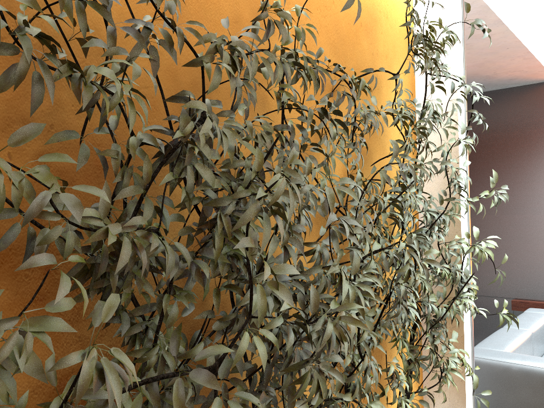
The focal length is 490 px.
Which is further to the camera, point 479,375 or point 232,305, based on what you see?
point 479,375

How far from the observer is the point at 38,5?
81 cm

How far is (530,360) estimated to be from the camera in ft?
10.00

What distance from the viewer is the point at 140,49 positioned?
1154 mm

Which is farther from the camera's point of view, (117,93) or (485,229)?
(485,229)

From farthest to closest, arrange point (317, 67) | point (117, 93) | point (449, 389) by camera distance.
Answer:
1. point (449, 389)
2. point (317, 67)
3. point (117, 93)

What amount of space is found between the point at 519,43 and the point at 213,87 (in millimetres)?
3827

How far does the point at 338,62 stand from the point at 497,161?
4090 mm

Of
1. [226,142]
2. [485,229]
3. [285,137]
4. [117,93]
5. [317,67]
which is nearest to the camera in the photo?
[117,93]

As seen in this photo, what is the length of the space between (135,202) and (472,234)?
5.41 meters

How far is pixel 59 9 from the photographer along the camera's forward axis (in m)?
1.25

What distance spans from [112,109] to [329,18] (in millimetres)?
1491

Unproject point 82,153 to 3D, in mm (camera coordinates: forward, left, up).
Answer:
(1110, 425, 113)

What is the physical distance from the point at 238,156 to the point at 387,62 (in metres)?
1.65

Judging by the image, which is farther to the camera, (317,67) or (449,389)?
(449,389)

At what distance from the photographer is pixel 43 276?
120cm

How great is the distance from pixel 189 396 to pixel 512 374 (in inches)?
101

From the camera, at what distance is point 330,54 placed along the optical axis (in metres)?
2.25

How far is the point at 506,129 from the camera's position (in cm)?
562

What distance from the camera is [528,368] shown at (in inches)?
118

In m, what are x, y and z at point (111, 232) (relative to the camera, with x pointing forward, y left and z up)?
(0.95, 0.31, -0.05)

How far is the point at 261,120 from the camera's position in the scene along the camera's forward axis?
4.44 feet

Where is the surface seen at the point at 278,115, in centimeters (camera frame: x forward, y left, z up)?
(194, -3, 35)
